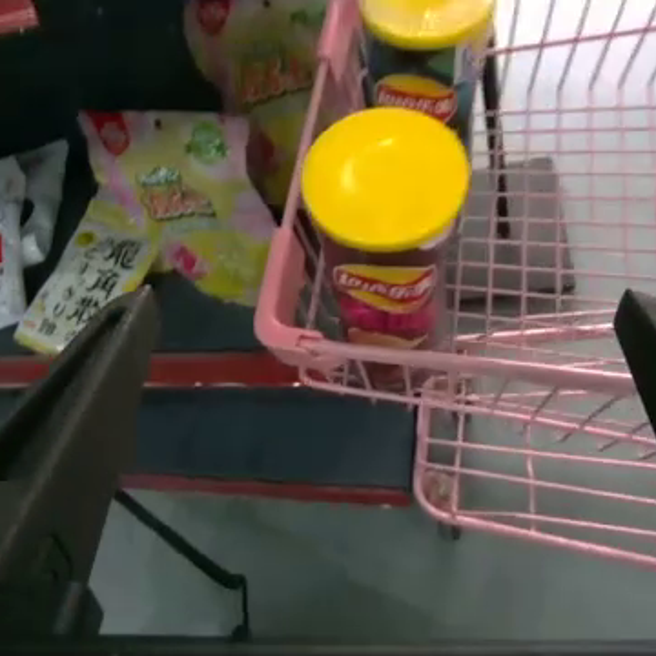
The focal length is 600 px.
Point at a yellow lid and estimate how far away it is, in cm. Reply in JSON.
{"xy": [387, 166], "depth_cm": 24.5}
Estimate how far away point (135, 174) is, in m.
0.512
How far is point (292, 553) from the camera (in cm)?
99.8
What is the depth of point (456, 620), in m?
0.892
